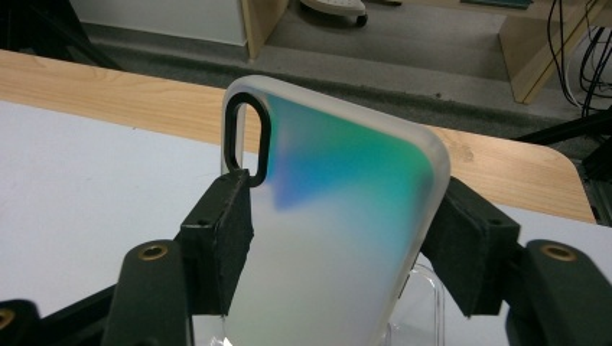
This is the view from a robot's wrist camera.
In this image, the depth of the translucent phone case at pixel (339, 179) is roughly 9.3 centimetres.
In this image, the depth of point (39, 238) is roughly 21.4 centimetres.
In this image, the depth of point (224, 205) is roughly 7.8 centimetres.
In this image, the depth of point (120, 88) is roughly 34.9 centimetres.
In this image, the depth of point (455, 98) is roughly 129.3 centimetres.
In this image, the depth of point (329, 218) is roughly 9.8 centimetres.
